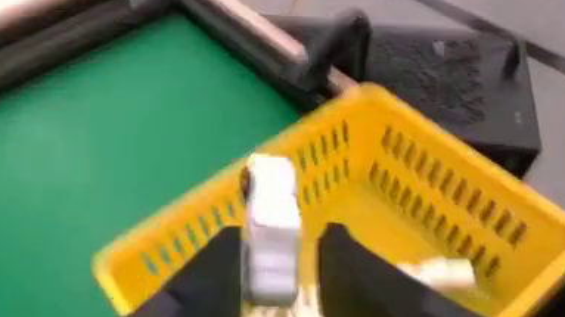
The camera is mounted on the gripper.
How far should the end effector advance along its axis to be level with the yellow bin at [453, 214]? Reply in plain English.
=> 10.2cm forward.
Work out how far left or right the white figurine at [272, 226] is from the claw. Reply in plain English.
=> Something like 0.3cm to the left.
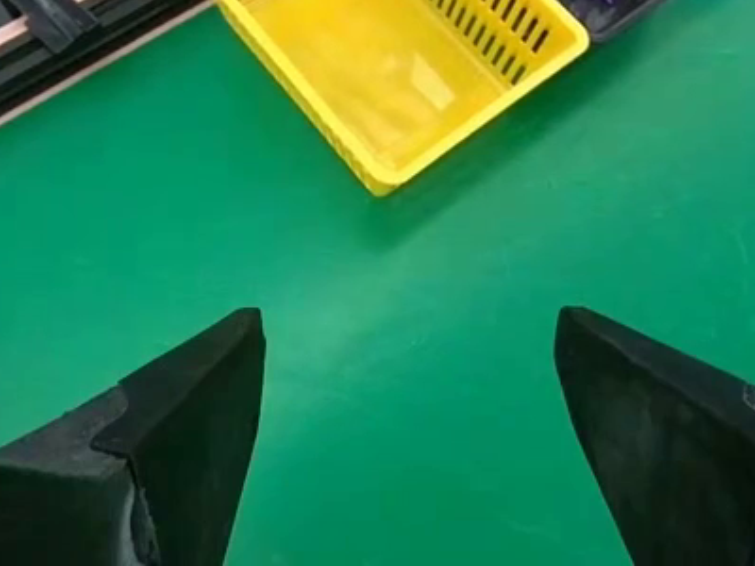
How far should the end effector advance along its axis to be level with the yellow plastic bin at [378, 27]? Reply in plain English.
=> 22.8cm forward.
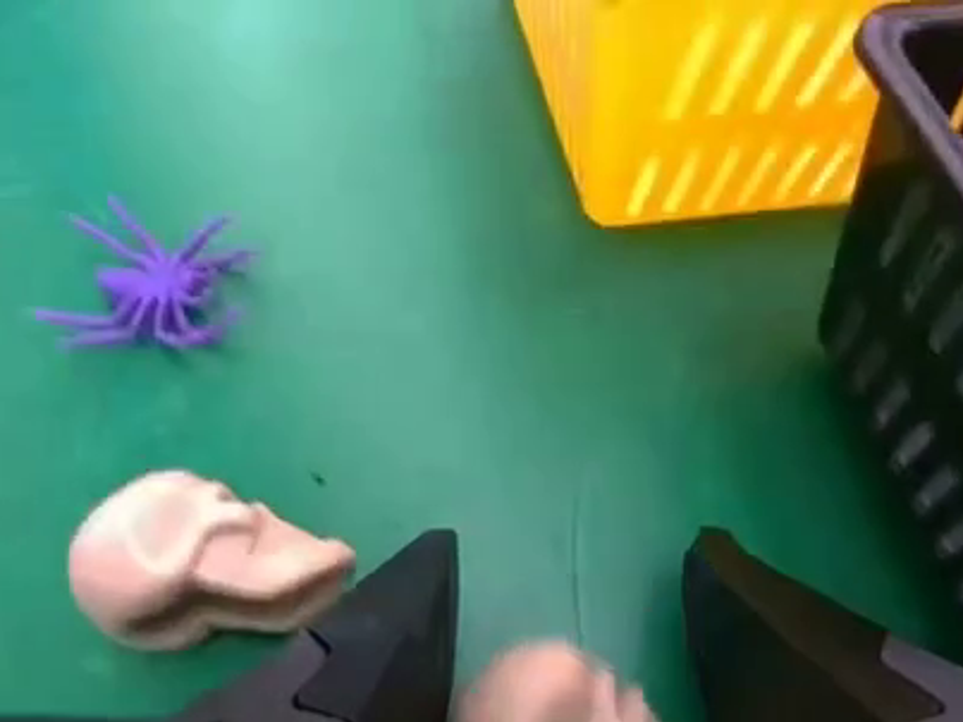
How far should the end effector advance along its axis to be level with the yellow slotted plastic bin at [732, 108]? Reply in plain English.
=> 4.2cm forward.
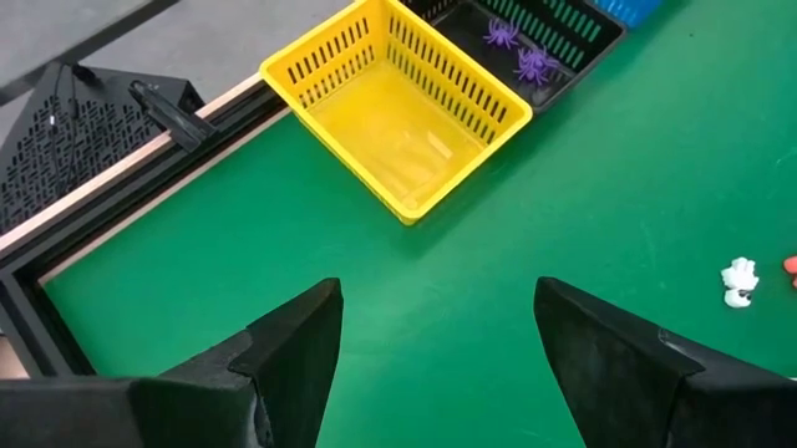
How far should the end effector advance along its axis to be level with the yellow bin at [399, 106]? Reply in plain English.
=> 23.3cm forward.
